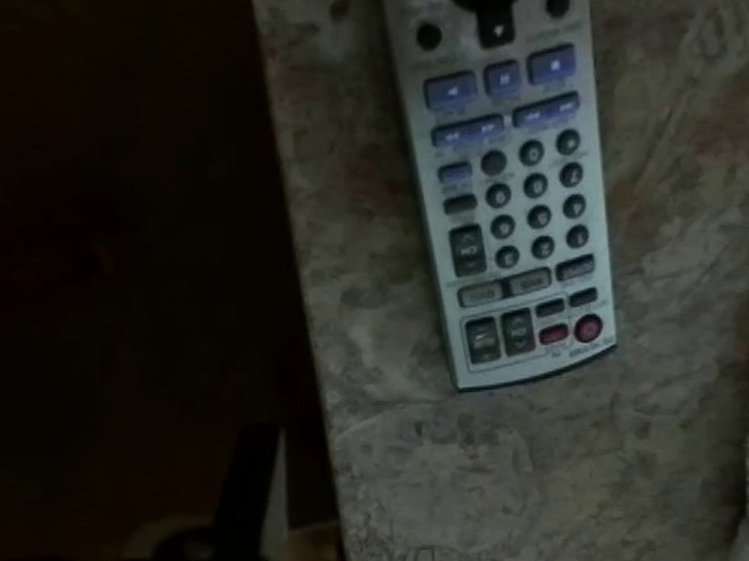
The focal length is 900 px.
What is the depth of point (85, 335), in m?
0.821
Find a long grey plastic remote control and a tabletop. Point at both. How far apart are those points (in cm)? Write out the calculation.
Long grey plastic remote control: pixel (513, 167), depth ≈ 23.1 cm
Tabletop: pixel (465, 530), depth ≈ 29.7 cm
Gap in the image plane ≈ 10.7 cm
Depth gap = 29.7 - 23.1 = 6.6 cm
Straight-line distance = √(gap in the image plane² + depth gap²) = √(10.7² + 6.6²) = 12.6 cm
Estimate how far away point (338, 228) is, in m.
0.251
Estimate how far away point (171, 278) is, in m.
0.812
